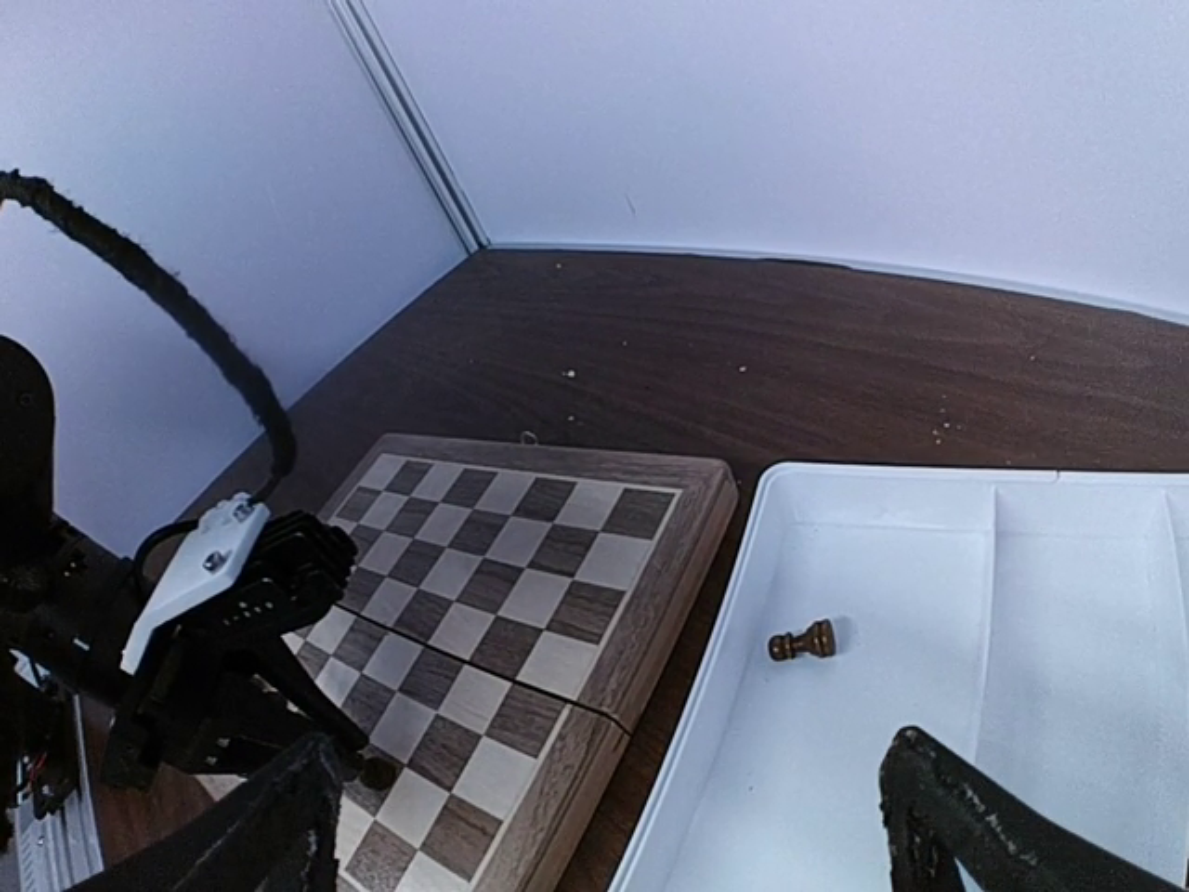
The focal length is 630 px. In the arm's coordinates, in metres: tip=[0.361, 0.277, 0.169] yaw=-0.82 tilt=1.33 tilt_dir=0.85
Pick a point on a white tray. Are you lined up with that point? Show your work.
White tray: pixel (874, 541)
Where the gripper would land, going straight down: below the picture
Error right in the picture ≈ 0.074 m
Error up in the picture ≈ 0.148 m
Picture right, in the arm's axes = (cos(yaw), sin(yaw)) = (cos(-0.82), sin(-0.82)) = (0.682, -0.731)
Picture up, in the arm's axes = (-sin(yaw), cos(yaw)) = (0.731, 0.682)
Move = error right × picture right + error up × picture up = 0.074 × (0.682, -0.731) + 0.148 × (0.731, 0.682) = (0.159, 0.047) m
Target = tip + move = (0.361, 0.277) + (0.159, 0.047) = (0.520, 0.324) m
Distance to move = √(0.159² + 0.047²) = 0.166 m
Lined up (within 0.02 m)? 0.166 ≥ 0.02, so no
